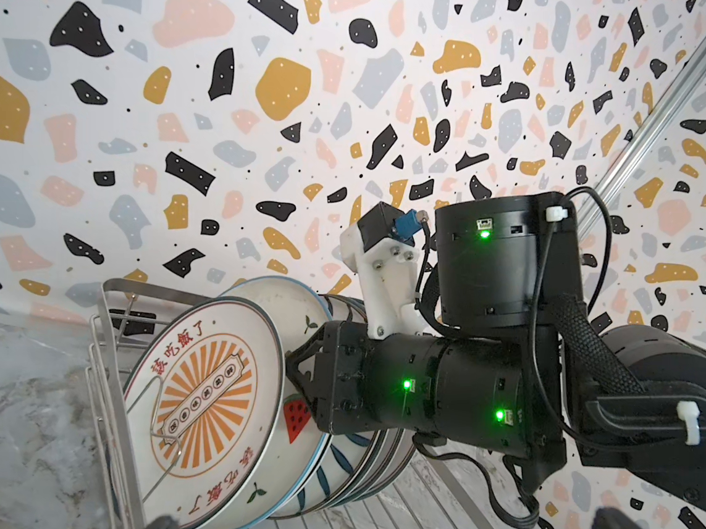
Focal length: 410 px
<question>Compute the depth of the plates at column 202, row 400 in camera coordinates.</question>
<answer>It's roughly 35.0 centimetres from the lens.</answer>
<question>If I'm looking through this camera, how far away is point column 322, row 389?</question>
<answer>The camera is 25.9 centimetres from point column 322, row 389.</answer>
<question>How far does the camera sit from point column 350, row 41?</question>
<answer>Roughly 50.2 centimetres from the viewpoint.</answer>
